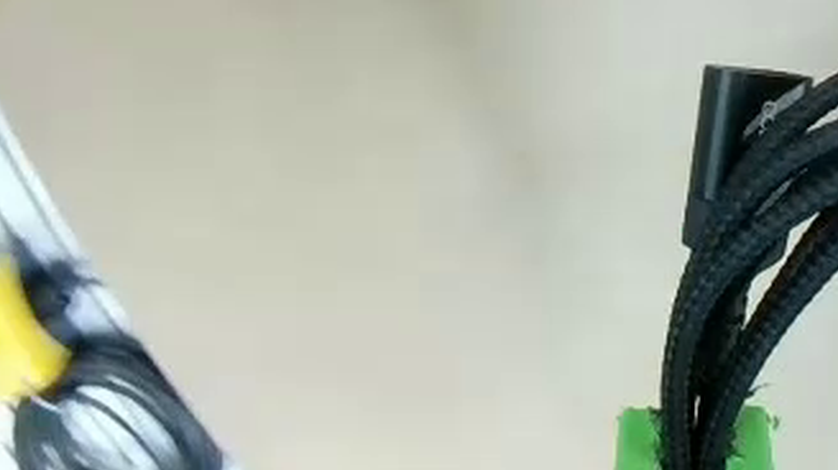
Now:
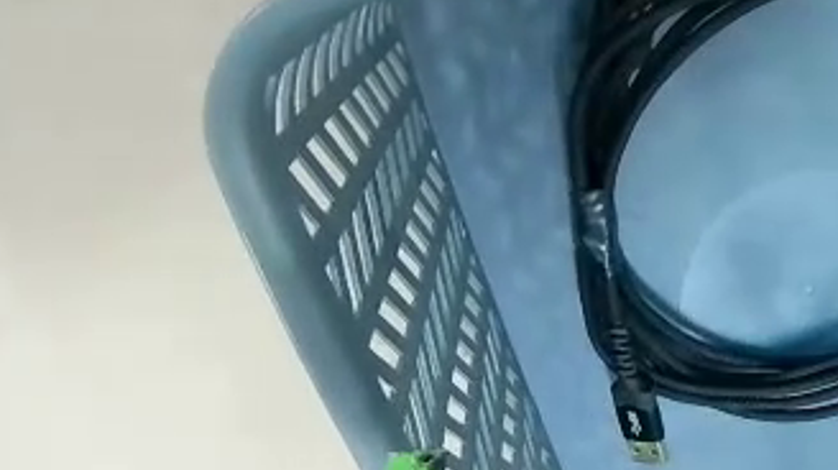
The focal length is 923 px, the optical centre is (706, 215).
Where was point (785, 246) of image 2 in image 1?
out of view
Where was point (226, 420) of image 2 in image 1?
out of view
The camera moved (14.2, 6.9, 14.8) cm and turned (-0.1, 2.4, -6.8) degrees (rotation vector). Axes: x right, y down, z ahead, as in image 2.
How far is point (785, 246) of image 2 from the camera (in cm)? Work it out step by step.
Same point in image 1: out of view, so can't triangulate
Depth by eye ≈ 29.7 cm
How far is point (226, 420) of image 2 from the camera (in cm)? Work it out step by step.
Same point in image 1: out of view, so can't triangulate
Depth by eye ≈ 29.0 cm
